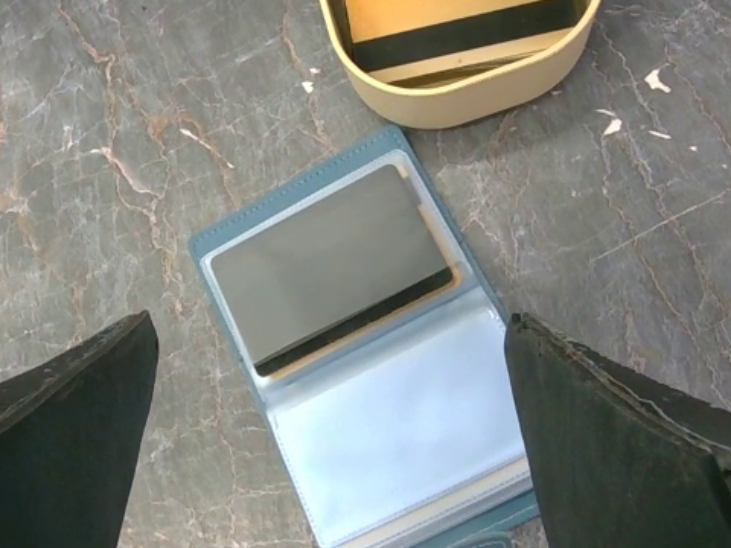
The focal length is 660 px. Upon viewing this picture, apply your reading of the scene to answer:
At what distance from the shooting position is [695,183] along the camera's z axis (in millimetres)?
254

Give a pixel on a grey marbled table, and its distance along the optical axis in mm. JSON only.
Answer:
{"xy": [75, 114], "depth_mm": 310}

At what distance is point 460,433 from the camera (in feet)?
0.775

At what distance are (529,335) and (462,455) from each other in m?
0.111

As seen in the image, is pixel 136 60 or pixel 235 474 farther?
pixel 136 60

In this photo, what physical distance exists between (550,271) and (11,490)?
21.3 centimetres

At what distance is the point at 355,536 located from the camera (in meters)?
0.235

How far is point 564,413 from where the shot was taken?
11.5cm

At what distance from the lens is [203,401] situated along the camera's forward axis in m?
0.273

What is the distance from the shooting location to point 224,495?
26.4cm

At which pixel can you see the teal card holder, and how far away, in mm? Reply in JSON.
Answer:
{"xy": [410, 425], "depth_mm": 241}

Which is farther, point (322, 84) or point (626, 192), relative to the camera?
point (322, 84)

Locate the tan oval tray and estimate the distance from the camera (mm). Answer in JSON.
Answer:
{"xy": [463, 104], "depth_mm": 255}

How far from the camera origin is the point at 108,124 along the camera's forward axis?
0.305 metres

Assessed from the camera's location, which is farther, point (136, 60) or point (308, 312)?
point (136, 60)

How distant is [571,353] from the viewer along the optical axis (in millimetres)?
115

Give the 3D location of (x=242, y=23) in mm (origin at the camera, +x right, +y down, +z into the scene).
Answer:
(-58, -117, 302)

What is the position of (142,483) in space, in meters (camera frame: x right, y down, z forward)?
(-0.093, 0.087, 0.271)

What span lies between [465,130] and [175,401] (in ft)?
0.543

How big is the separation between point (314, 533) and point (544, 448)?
0.455 feet
